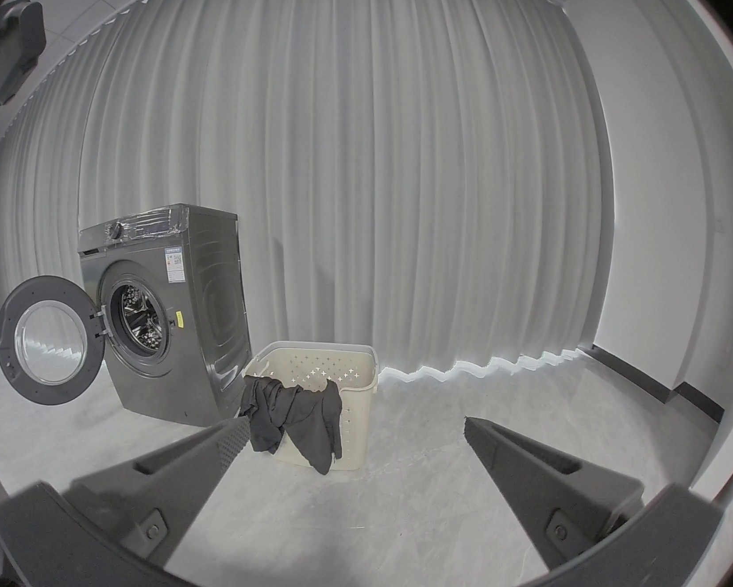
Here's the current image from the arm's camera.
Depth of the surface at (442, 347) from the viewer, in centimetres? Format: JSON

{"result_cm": 116.4}

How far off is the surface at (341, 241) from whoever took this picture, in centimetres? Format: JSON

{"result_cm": 98.8}

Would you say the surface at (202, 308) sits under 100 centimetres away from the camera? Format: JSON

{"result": true}

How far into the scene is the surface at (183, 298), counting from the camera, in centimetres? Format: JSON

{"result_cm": 59.1}

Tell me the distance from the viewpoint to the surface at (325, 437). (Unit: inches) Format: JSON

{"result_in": 20.3}

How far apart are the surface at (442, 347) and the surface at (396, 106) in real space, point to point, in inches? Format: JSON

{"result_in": 47.0}

